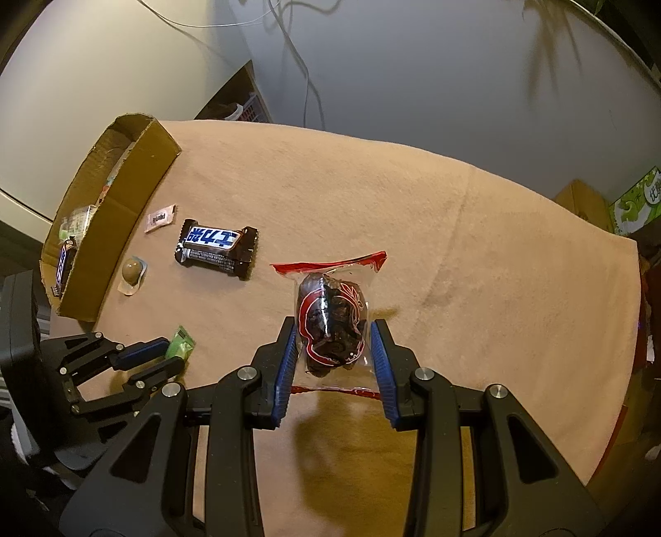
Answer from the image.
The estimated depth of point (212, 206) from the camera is 219 millimeters.
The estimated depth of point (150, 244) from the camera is 221 millimeters.
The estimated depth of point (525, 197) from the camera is 182 millimeters.
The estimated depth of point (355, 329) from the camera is 108 millimeters.
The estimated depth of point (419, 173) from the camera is 201 millimeters.
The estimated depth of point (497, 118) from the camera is 433 millimeters.
